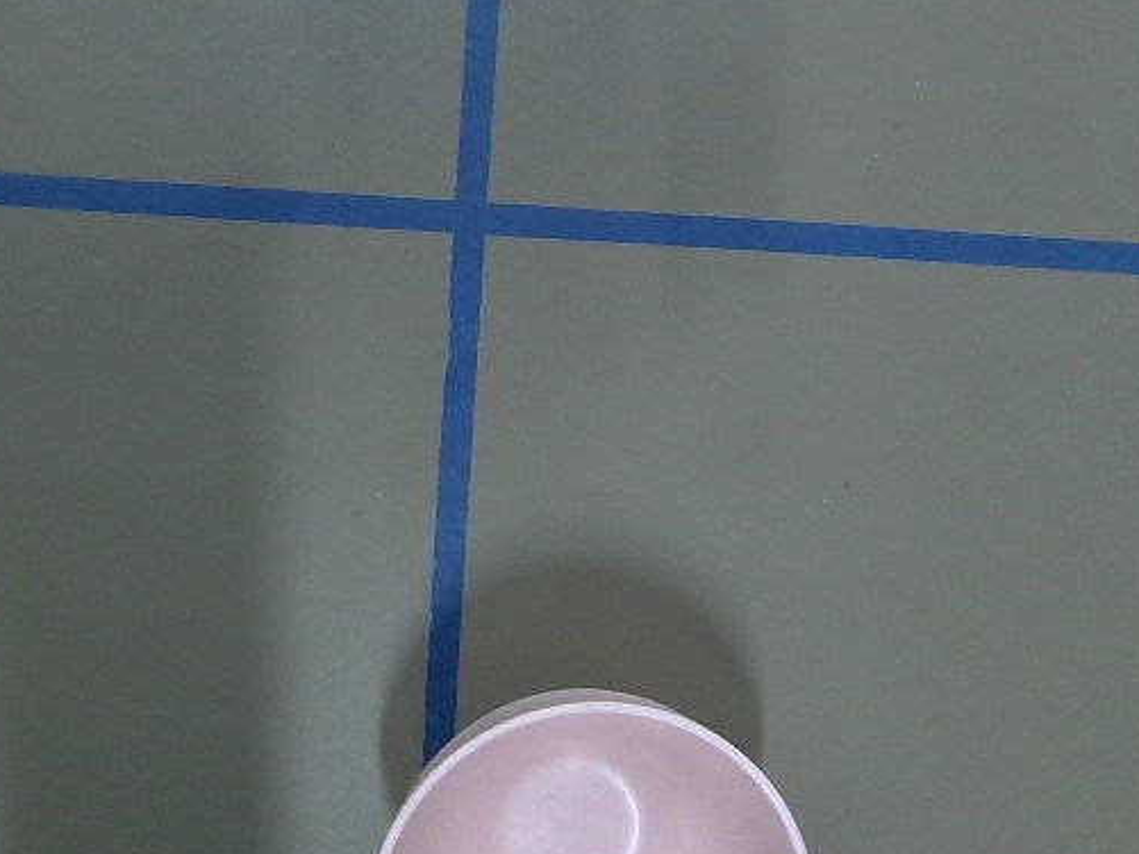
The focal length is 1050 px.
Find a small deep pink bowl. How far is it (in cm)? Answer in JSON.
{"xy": [580, 802], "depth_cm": 32.7}
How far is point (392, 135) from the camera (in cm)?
32.3
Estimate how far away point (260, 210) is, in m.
0.322
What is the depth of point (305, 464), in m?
0.327
